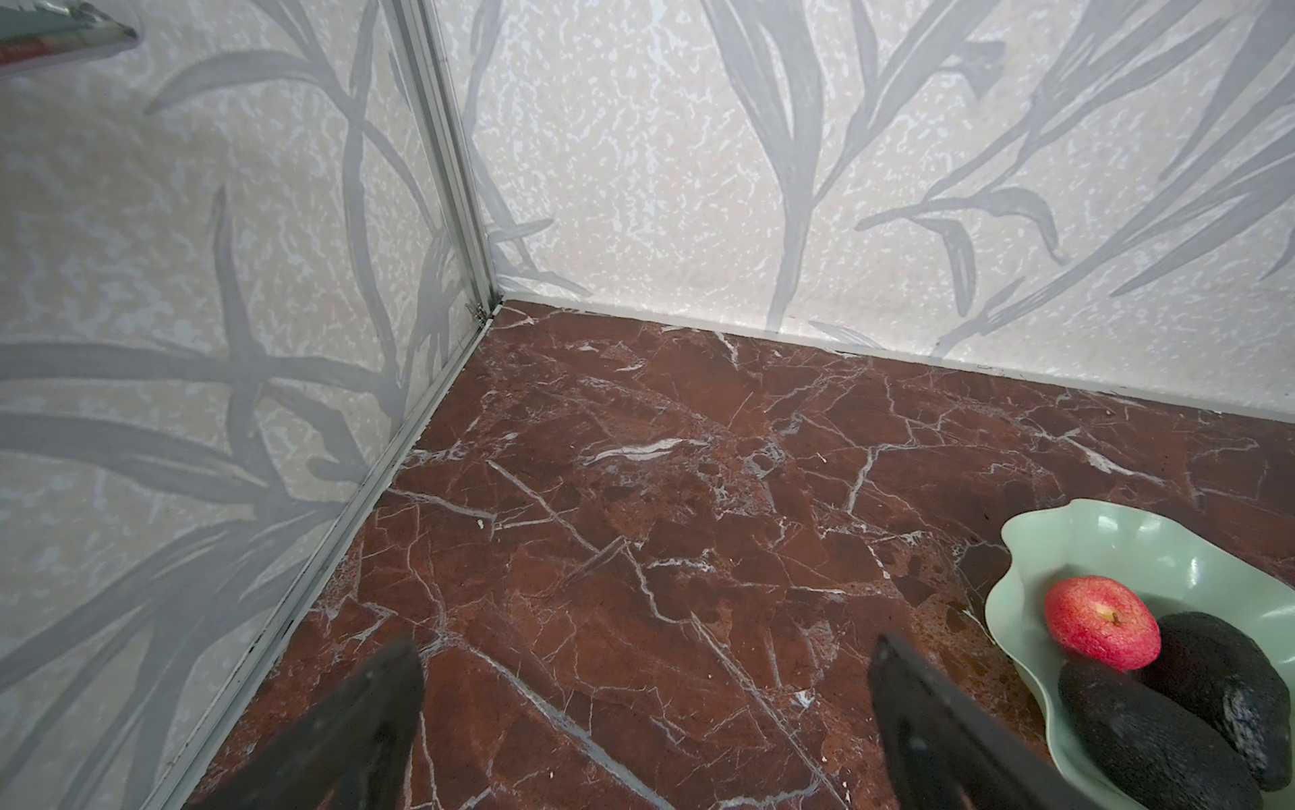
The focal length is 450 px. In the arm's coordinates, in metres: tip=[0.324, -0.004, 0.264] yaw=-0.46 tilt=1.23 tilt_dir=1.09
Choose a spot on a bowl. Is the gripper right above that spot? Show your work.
Bowl: pixel (1081, 538)
Going straight down, the gripper lands at: (623, 801)
Error right in the image ≈ 0.348 m
Error up in the image ≈ 0.139 m
Image right, in the arm's axes = (cos(yaw), sin(yaw)) = (cos(-0.46), sin(-0.46)) = (0.896, -0.444)
Image up, in the arm's axes = (-sin(yaw), cos(yaw)) = (0.444, 0.896)
Move = error right × image right + error up × image up = 0.348 × (0.896, -0.444) + 0.139 × (0.444, 0.896) = (0.374, -0.030) m
New position = tip + move = (0.324, -0.004) + (0.374, -0.030) = (0.698, -0.034) m
Distance to move = √(0.374² + (-0.030)²) = 0.375 m
Lined up (within 0.02 m)? 0.375 ≥ 0.02, so no
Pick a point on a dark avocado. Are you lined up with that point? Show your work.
Dark avocado: pixel (1153, 746)
Going straight down, the gripper lands at: (623, 801)
Error right in the image ≈ 0.306 m
Error up in the image ≈ 0.015 m
Image right, in the arm's axes = (cos(yaw), sin(yaw)) = (cos(-0.46), sin(-0.46)) = (0.896, -0.444)
Image up, in the arm's axes = (-sin(yaw), cos(yaw)) = (0.444, 0.896)
Move = error right × image right + error up × image up = 0.306 × (0.896, -0.444) + 0.015 × (0.444, 0.896) = (0.281, -0.122) m
New position = tip + move = (0.324, -0.004) + (0.281, -0.122) = (0.605, -0.126) m
Distance to move = √(0.281² + (-0.122)²) = 0.306 m
Lined up (within 0.02 m)? 0.306 ≥ 0.02, so no
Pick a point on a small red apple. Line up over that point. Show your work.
Small red apple: pixel (1103, 626)
Going straight down, the gripper lands at: (623, 801)
Error right in the image ≈ 0.319 m
Error up in the image ≈ 0.078 m
Image right, in the arm's axes = (cos(yaw), sin(yaw)) = (cos(-0.46), sin(-0.46)) = (0.896, -0.444)
Image up, in the arm's axes = (-sin(yaw), cos(yaw)) = (0.444, 0.896)
Move = error right × image right + error up × image up = 0.319 × (0.896, -0.444) + 0.078 × (0.444, 0.896) = (0.320, -0.072) m
New position = tip + move = (0.324, -0.004) + (0.320, -0.072) = (0.644, -0.076) m
Distance to move = √(0.320² + (-0.072)²) = 0.328 m
Already lined up (within 0.02 m)? 0.328 ≥ 0.02, so no
